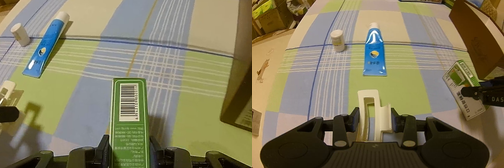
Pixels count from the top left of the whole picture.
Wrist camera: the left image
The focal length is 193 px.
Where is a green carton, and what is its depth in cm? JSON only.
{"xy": [129, 122], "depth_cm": 13.4}
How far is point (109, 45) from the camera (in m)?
0.30
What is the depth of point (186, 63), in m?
0.26
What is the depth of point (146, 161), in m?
0.12
